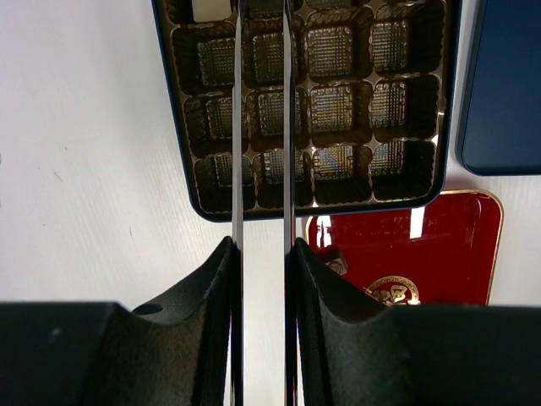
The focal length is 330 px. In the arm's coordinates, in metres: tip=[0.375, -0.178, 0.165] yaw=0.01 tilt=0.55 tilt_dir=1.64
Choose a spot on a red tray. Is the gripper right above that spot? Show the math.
Red tray: pixel (427, 254)
Spot straight below the gripper: (270, 180)
Gap right in the image ≈ 0.149 m
Gap up in the image ≈ -0.078 m
Image right, in the arm's axes = (cos(yaw), sin(yaw)) = (cos(0.01), sin(0.01)) = (1.000, 0.010)
Image up, in the arm's axes = (-sin(yaw), cos(yaw)) = (-0.010, 1.000)
Move = gap right × image right + gap up × image up = 0.149 × (1.000, 0.010) + (-0.078) × (-0.010, 1.000) = (0.150, -0.077) m
Goal = tip + move = (0.375, -0.178) + (0.150, -0.077) = (0.525, -0.255) m
Distance to move = √(0.150² + (-0.077)²) = 0.169 m
Lined up (within 0.02 m)? 0.169 ≥ 0.02, so no
